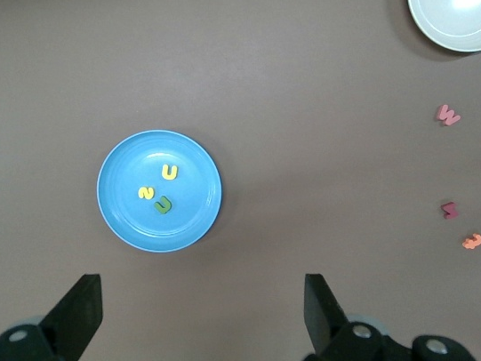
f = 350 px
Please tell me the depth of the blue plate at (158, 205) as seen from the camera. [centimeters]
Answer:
56 cm
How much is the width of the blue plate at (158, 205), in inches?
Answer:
8 in
